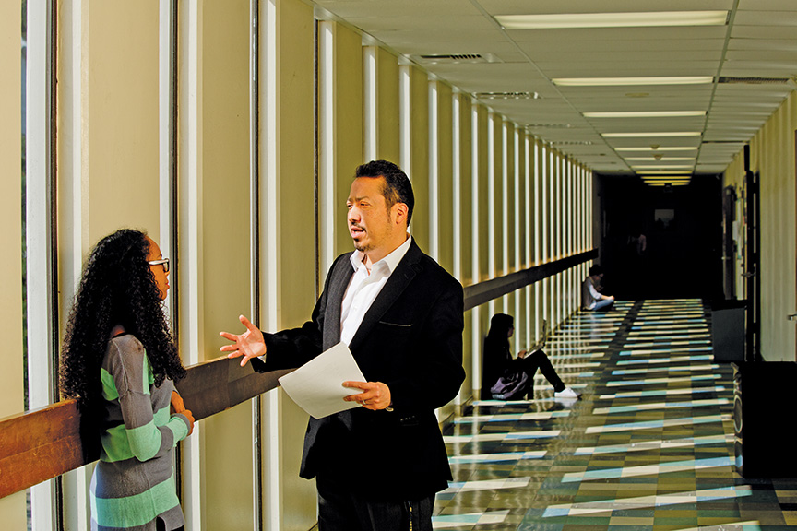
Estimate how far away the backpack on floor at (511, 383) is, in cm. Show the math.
Opposite edges: (491, 387), (527, 387)
Actual size ≈ 36.4 cm
Size in the image = 527 − 491 = 36 px
Focal length ≈ 920 px
Depth = focal length × actual size ÷ size in the image = 920 × 36.4 ÷ 36 = 930.2 cm
